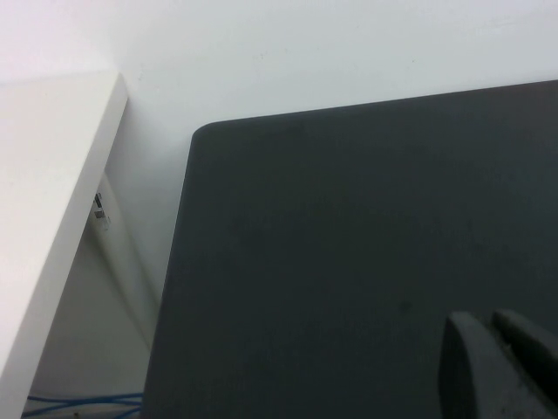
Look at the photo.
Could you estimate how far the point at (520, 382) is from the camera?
84 mm

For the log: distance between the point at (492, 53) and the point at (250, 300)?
410 mm

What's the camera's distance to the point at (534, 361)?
94 mm

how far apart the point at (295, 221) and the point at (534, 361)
413 mm

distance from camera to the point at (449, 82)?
632 mm

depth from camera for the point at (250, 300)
434 mm

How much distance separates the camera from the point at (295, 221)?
505 mm

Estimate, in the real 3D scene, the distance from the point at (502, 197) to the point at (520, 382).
454 mm

